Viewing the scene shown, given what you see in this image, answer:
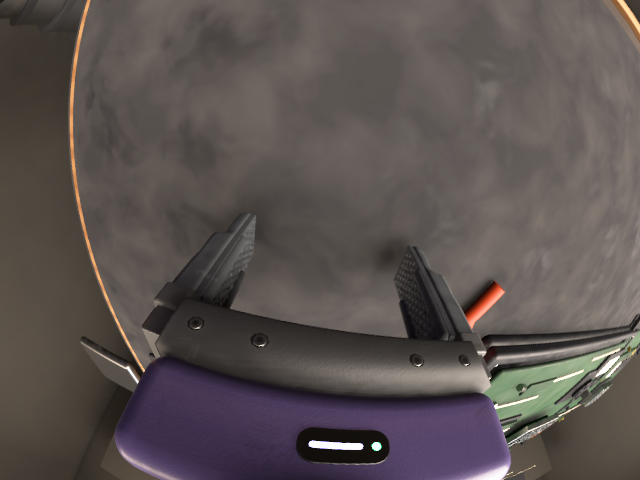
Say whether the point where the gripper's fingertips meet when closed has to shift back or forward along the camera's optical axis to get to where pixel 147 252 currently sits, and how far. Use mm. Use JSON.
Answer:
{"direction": "forward", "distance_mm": 21}

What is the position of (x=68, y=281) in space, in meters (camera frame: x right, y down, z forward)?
(-1.388, 0.229, 0.838)

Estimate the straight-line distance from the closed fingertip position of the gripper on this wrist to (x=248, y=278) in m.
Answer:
0.069

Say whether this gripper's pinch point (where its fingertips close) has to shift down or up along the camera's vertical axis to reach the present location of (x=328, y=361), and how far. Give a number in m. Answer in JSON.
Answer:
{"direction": "down", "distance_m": 0.024}

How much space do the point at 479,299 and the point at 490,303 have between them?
0.011 metres

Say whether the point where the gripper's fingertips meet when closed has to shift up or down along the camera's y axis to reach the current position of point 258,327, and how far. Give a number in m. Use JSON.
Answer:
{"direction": "down", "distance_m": 0.017}

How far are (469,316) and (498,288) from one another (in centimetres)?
3.4

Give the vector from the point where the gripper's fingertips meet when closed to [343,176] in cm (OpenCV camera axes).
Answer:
(0.8, -4.3, -1.4)

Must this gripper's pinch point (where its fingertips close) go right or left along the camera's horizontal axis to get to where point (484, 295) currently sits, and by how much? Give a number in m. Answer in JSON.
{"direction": "right", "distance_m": 0.130}

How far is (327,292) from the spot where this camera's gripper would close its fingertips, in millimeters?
43

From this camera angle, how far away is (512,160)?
0.124 metres

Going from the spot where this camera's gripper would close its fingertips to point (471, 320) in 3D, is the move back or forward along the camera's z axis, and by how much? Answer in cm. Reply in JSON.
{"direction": "forward", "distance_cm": 1.9}

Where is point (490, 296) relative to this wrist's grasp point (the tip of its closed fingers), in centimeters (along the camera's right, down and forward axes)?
(13.3, 4.0, 1.0)

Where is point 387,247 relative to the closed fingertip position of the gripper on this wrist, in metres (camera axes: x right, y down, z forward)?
(0.039, -0.001, 0.007)

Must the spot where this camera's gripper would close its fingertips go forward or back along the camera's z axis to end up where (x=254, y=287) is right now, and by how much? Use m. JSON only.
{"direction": "forward", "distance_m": 0.029}

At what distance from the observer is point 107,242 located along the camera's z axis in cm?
17.3

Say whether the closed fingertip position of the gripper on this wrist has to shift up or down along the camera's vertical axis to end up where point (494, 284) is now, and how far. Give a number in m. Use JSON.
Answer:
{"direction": "down", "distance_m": 0.030}

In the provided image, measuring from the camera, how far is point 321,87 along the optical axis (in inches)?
4.56

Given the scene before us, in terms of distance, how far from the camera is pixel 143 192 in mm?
149
